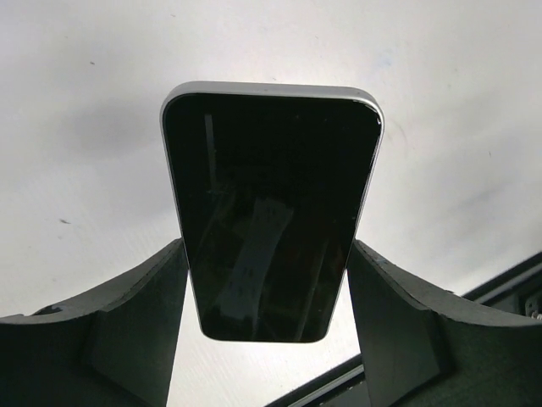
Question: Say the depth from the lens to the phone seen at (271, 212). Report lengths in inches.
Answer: I'd estimate 4.9 inches.

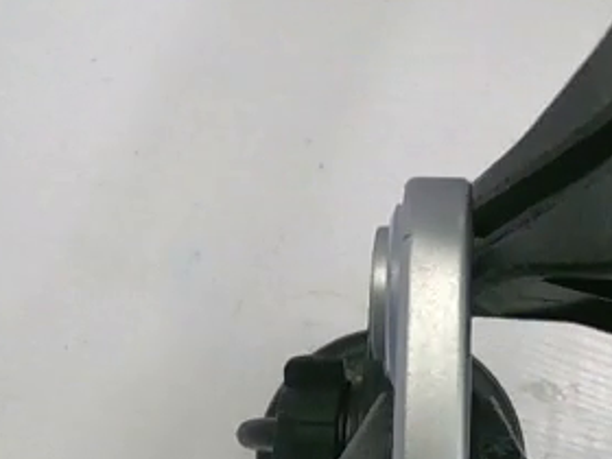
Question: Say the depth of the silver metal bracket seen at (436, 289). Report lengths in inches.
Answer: I'd estimate 4.0 inches.

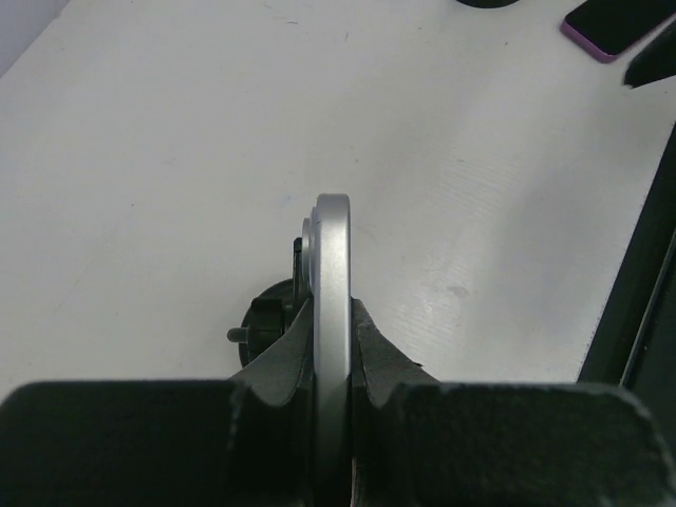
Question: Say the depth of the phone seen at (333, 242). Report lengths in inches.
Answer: I'd estimate 4.0 inches.

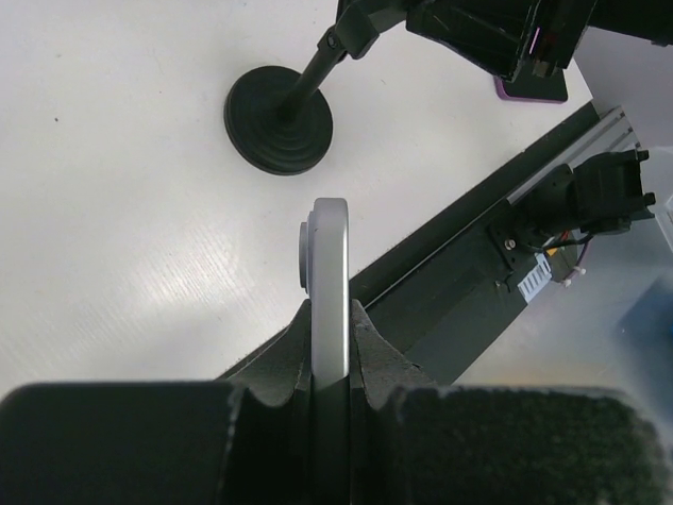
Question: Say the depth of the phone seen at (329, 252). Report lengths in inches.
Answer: I'd estimate 3.9 inches.

